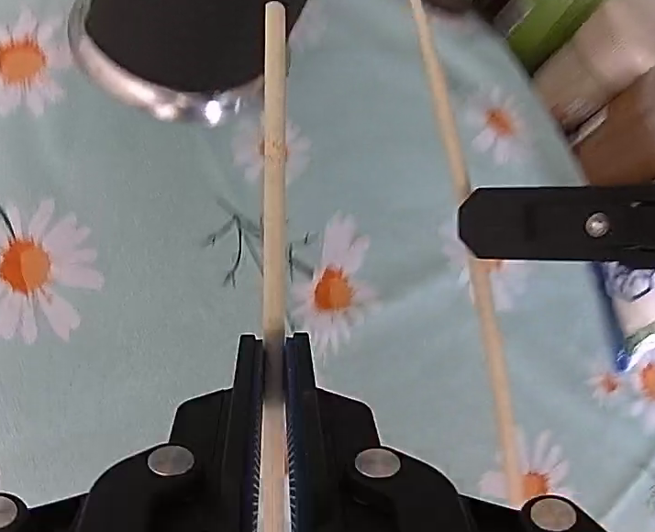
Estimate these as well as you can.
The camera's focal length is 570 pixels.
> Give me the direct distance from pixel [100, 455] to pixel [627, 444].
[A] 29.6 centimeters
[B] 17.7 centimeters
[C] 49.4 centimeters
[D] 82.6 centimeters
A
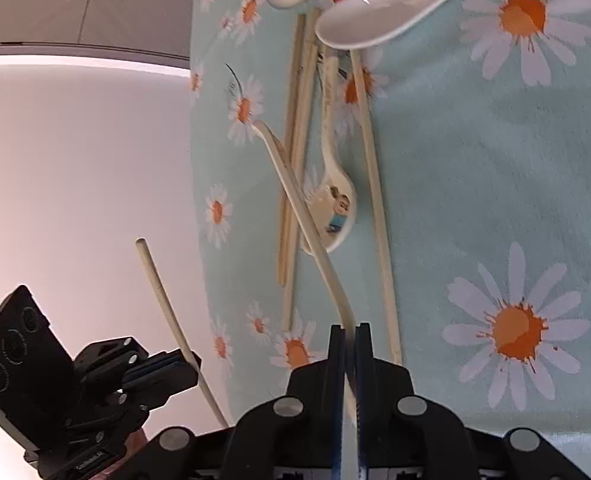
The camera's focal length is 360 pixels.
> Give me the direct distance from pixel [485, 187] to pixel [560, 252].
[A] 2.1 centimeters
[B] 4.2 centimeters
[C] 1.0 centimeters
B
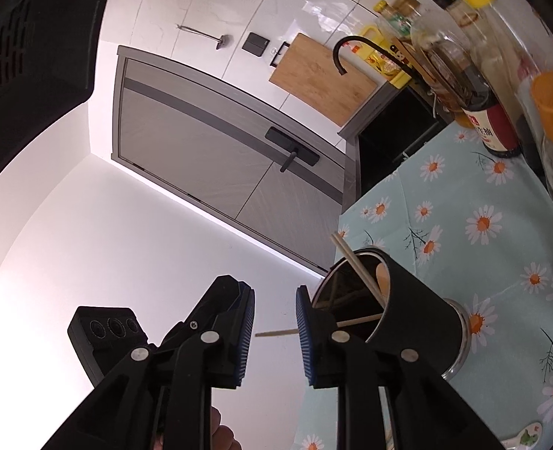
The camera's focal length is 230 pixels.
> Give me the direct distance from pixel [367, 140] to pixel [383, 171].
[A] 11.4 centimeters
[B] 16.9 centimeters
B
